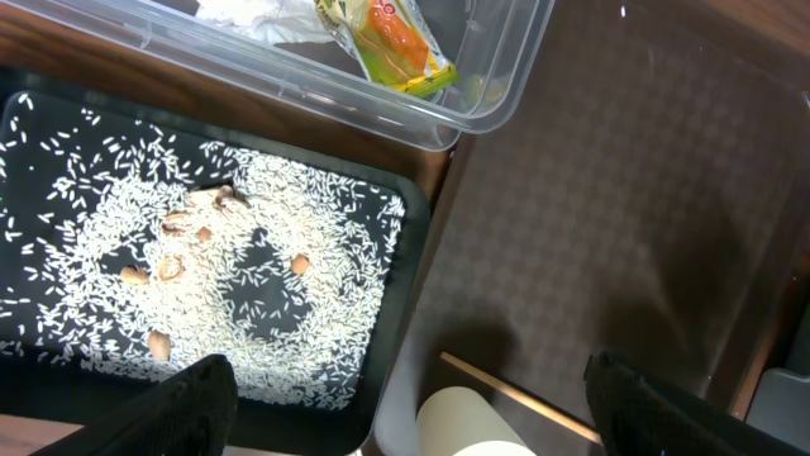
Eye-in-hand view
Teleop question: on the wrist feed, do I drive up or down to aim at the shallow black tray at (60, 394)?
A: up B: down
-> B
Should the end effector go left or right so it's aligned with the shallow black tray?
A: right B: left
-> B
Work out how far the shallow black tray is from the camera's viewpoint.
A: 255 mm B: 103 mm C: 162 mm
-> A
